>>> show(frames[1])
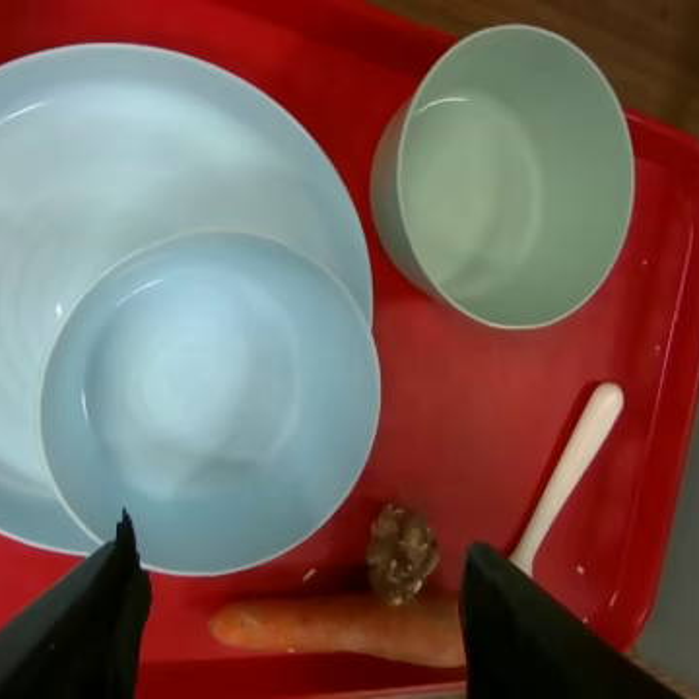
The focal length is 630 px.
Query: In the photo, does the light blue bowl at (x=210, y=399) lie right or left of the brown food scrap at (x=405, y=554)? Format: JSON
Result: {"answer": "left"}
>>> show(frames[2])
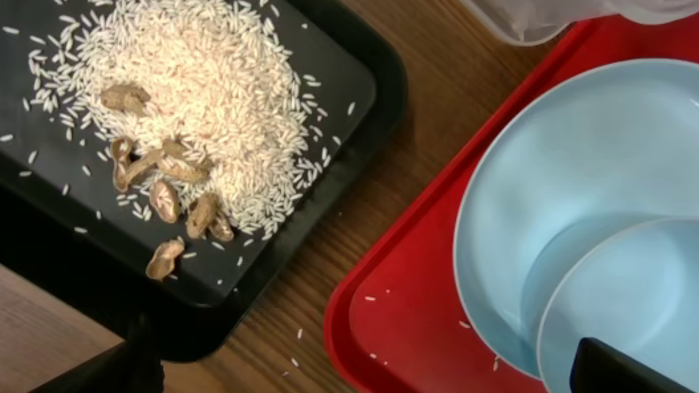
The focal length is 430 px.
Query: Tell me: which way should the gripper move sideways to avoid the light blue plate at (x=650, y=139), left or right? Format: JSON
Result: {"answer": "left"}
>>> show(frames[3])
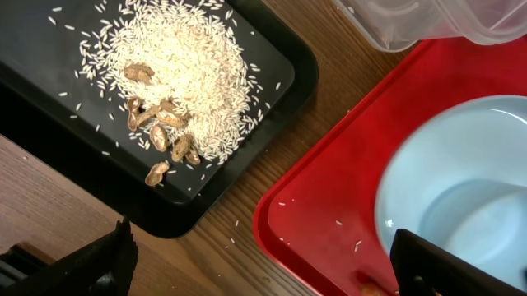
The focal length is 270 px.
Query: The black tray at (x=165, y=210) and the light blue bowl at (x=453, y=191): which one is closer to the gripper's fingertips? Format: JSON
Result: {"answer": "black tray"}
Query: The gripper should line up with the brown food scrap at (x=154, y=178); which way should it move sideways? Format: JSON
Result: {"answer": "left"}
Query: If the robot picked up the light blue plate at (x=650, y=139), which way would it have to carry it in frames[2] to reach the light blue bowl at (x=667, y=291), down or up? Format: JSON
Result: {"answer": "down"}
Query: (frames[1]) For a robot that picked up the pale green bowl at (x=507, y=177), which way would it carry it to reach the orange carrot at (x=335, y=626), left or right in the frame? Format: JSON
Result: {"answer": "left"}
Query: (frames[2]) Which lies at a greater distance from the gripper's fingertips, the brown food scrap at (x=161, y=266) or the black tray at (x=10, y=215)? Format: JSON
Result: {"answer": "black tray"}
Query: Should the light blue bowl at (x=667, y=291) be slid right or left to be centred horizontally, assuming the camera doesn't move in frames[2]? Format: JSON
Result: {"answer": "left"}
